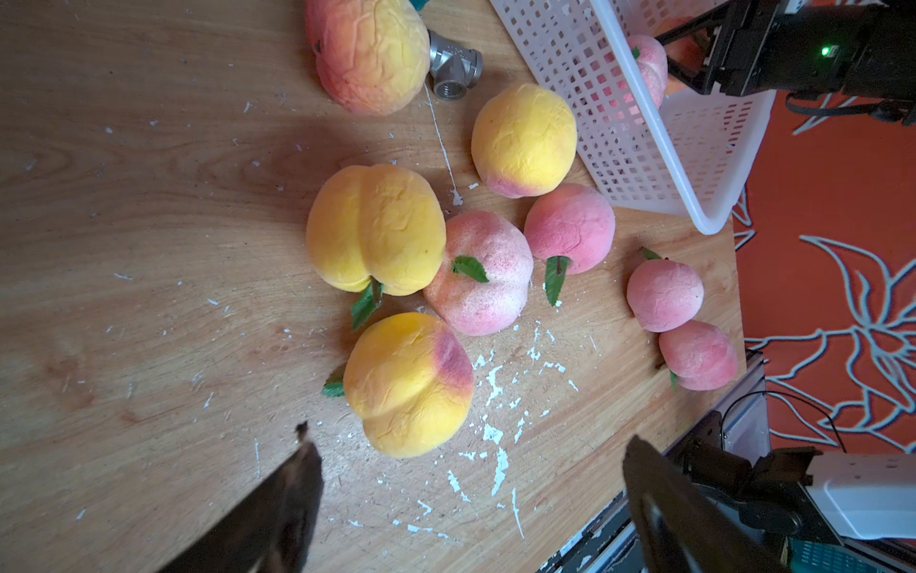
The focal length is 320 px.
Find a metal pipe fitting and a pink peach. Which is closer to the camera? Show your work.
Metal pipe fitting: pixel (456, 64), depth ≈ 24.3 cm
Pink peach: pixel (478, 307), depth ≈ 19.9 cm
Depths: 19.9 < 24.3
Closer: pink peach
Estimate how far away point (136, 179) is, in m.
0.169
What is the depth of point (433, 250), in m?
0.178
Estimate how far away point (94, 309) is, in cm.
16.1
